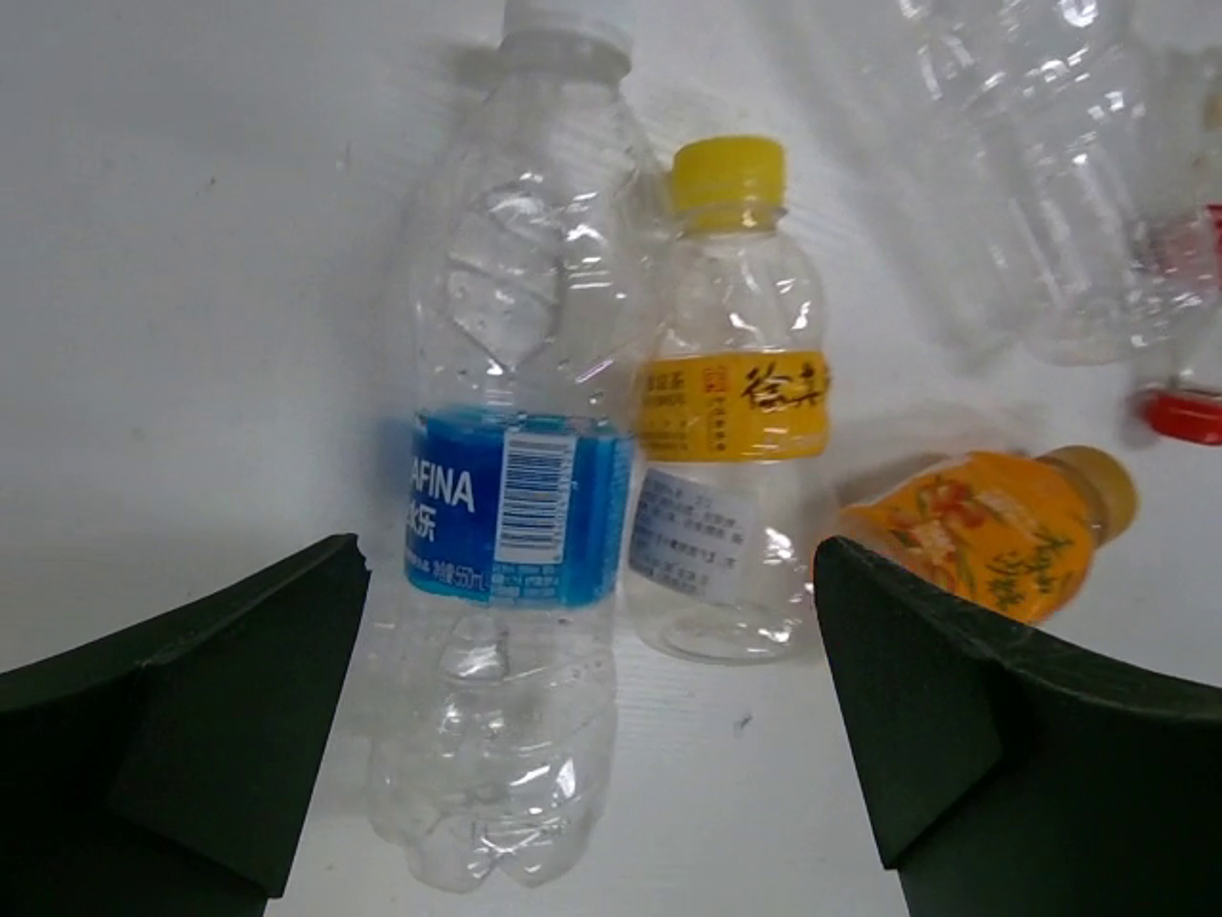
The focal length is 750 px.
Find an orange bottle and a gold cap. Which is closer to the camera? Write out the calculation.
Orange bottle: pixel (1003, 530), depth ≈ 24.3 cm
Gold cap: pixel (1093, 463), depth ≈ 27.6 cm
Compare the depths: 24.3 < 27.6
Closer to the camera: orange bottle
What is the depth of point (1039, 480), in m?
0.258
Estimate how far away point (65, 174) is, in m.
0.179
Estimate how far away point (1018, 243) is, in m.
0.283
